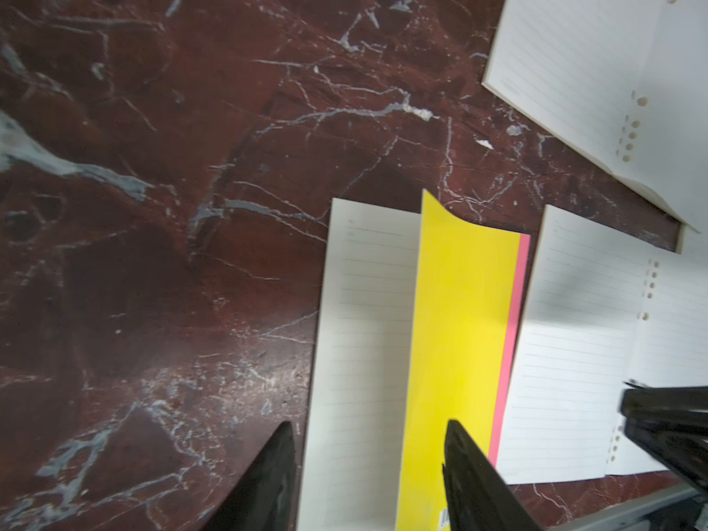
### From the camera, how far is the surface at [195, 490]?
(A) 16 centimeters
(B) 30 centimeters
A

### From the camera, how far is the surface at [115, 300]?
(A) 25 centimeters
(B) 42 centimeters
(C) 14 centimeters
C

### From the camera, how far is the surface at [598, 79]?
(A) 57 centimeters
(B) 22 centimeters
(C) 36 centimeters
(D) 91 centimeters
B

